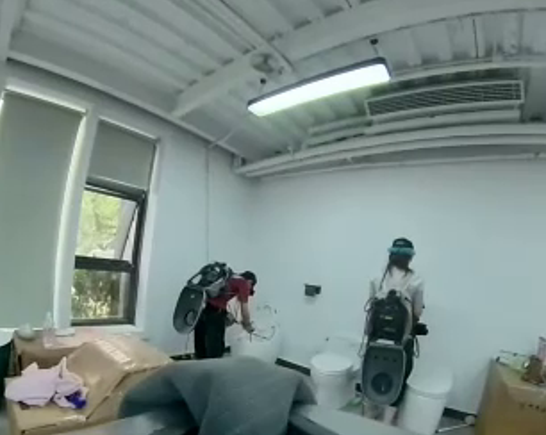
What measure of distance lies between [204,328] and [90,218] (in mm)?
1584

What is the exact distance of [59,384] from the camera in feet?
2.935

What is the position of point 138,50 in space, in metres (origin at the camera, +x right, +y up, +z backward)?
(-1.055, 1.420, -1.970)

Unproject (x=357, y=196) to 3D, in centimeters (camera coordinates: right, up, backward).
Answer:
(94.6, 24.4, -303.1)

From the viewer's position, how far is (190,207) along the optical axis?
121.07 inches

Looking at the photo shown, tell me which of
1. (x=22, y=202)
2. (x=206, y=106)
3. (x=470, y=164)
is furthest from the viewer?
(x=206, y=106)

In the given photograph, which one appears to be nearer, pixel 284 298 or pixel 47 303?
pixel 47 303

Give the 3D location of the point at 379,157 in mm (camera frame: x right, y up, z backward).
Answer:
(1141, 665, -2899)

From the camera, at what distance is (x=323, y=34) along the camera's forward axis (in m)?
1.661

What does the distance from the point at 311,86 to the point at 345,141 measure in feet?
2.908

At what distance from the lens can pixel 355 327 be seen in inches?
104.52

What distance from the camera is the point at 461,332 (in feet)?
6.797

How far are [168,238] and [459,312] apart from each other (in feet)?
9.854

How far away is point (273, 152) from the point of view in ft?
12.500

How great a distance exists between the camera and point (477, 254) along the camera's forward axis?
2.180 metres

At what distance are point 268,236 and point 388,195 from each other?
1.587m

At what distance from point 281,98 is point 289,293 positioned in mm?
2160

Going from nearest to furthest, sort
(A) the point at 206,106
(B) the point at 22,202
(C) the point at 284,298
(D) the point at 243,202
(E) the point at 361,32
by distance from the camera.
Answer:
(E) the point at 361,32 < (B) the point at 22,202 < (A) the point at 206,106 < (C) the point at 284,298 < (D) the point at 243,202

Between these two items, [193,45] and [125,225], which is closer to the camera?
[193,45]

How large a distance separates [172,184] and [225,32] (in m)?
1.650

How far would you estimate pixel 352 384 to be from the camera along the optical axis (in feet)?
7.067

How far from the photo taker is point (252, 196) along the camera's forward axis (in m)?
3.920
